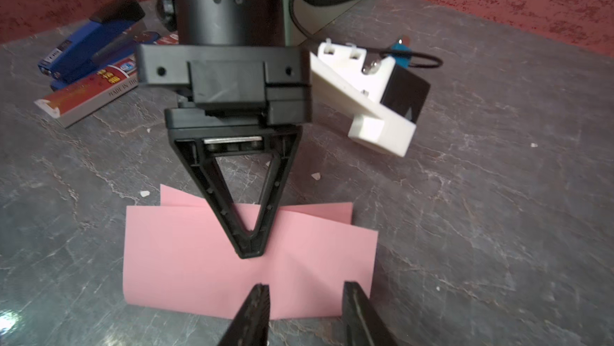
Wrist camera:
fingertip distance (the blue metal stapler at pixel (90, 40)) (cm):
39.1
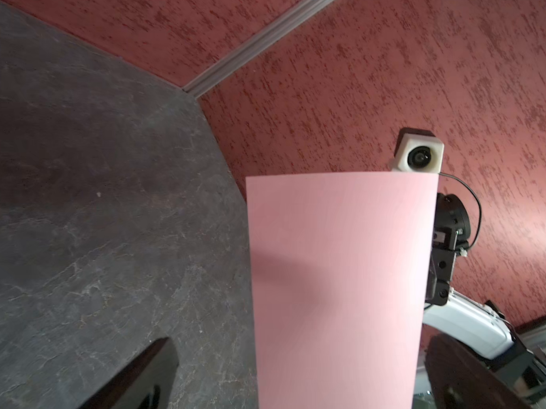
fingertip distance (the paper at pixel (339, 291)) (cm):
2.4
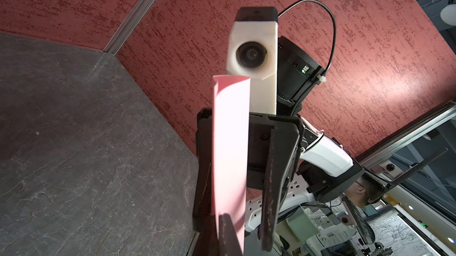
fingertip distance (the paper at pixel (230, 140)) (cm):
4.4
